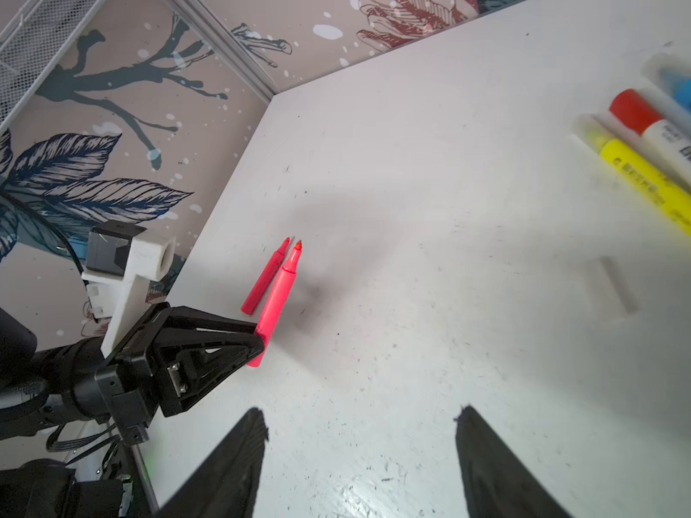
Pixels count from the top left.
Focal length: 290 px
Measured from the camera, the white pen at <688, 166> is 17 cm away.
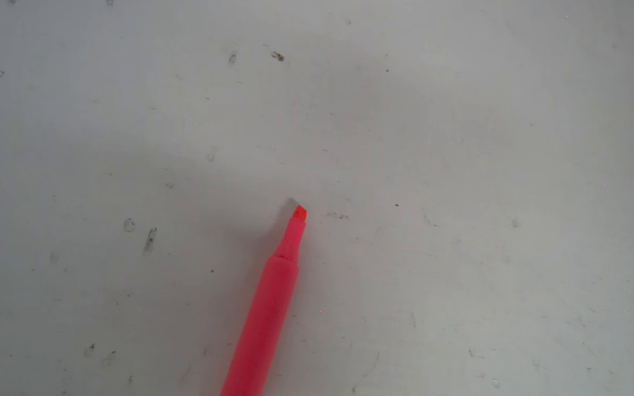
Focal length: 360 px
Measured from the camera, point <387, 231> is 18 cm away.
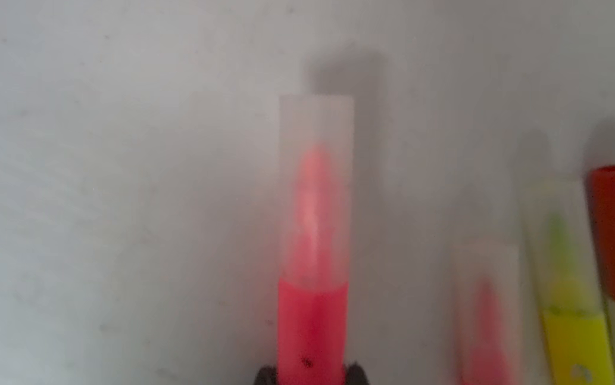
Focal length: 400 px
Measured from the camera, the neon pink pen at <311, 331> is 8 cm away.
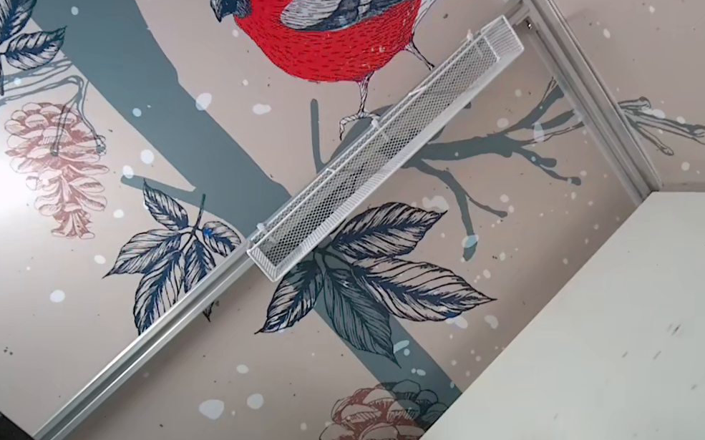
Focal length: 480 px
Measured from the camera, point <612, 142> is 76 cm away.
